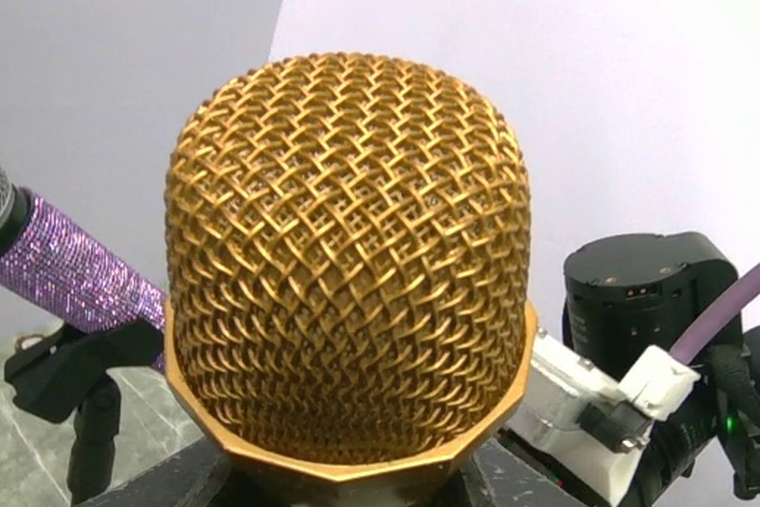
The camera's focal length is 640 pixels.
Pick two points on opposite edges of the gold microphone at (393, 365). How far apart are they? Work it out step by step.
True size: about 4.5 cm
Edge pixels: (166, 365), (528, 365)
Apparent size = 528 - 166 = 362 px
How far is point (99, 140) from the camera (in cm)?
61.5
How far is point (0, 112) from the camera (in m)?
0.516
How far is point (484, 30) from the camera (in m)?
0.652
